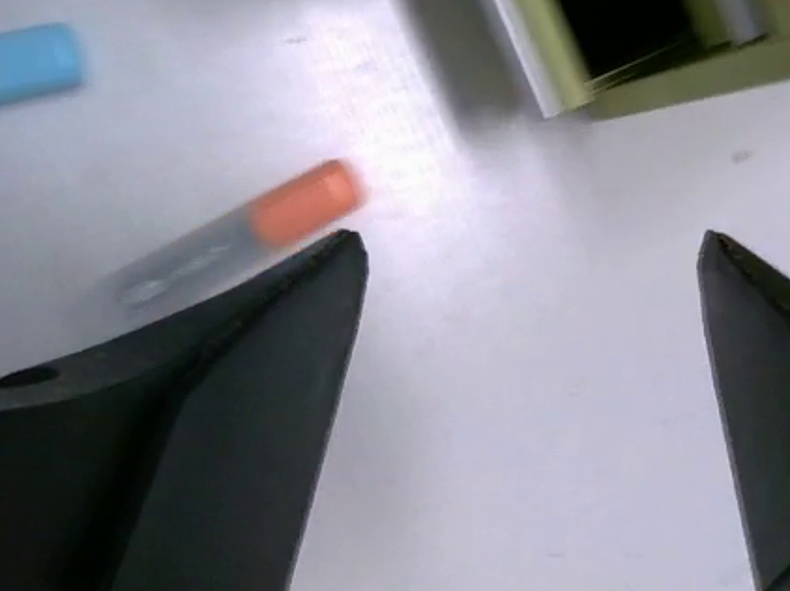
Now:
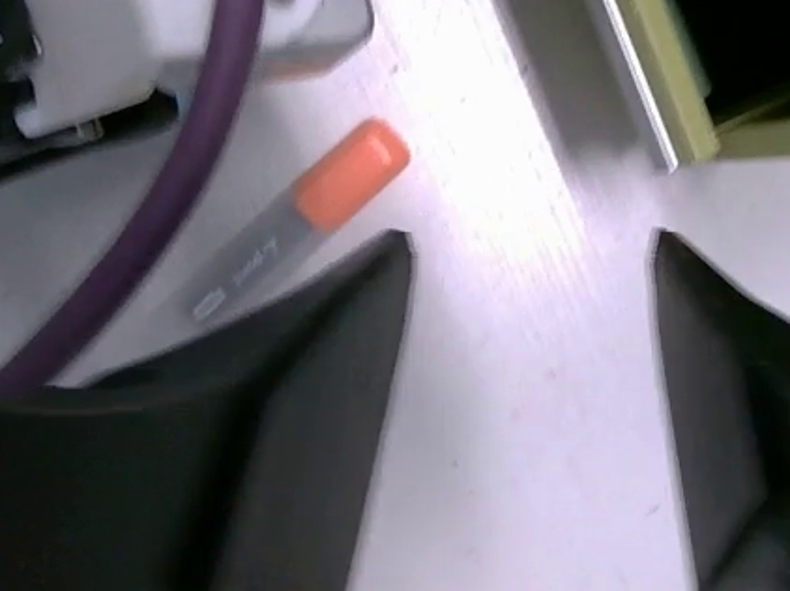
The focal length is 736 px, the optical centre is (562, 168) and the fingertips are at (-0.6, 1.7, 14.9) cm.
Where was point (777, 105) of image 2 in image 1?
[639, 63]
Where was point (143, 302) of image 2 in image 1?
[63, 287]
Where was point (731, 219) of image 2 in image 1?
[608, 172]
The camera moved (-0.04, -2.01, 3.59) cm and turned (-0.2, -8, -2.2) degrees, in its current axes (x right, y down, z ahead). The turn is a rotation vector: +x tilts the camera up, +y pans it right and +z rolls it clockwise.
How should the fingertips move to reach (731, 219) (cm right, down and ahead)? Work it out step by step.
Match in image 1: (608, 172)
Lens distortion: small
Corrected for the turn = (608, 172) rotated by (0.2, 8, 2.2) degrees = (713, 173)
Disparity in y = 173 - 219 = -46 px
Pixels from centre = 173 - 168 = 5 px
Depth = (focal length · move down - pixels from centre · move ahead) / disparity = (736 · (-2.01) - 5 · 3.59) / (-46) = (-1479.36 - 17.95) / (-46) = -1497.31 / (-46) = 32.6 cm
Right of the camera = (x - centre x) · depth / focal length = (731 - 562) · 32.6 / 736 = 7.5 cm
Down from the camera = (y - centre y) · depth / focal length = (219 - 168) · 32.6 / 736 = 2.3 cm
Offset = (right, down, depth) - fingertips = (7.5, 2.3, 32.6) - (-0.6, 1.7, 14.9) = (8.1, 0.6, 17.7) cm
Between the fingers? no
